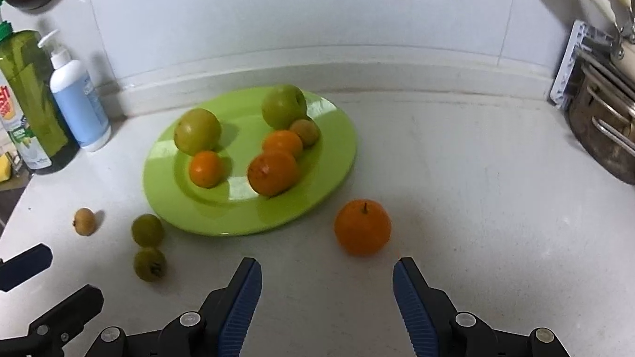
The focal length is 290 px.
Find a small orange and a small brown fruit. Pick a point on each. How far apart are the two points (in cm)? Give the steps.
Small orange: at (363, 223), depth ≈ 19.6 cm
Small brown fruit: at (84, 221), depth ≈ 21.2 cm
Offset across the image ≈ 26.8 cm
Depth offset = 21.2 − 19.6 = 1.6 cm
Distance = √(offset across the image² + depth offset²) = √(26.8² + 1.6²) = 26.8 cm
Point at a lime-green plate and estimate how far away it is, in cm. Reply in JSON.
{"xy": [230, 209], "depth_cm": 23.3}
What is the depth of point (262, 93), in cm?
34.8
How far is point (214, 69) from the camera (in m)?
0.351
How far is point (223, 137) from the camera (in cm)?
30.9
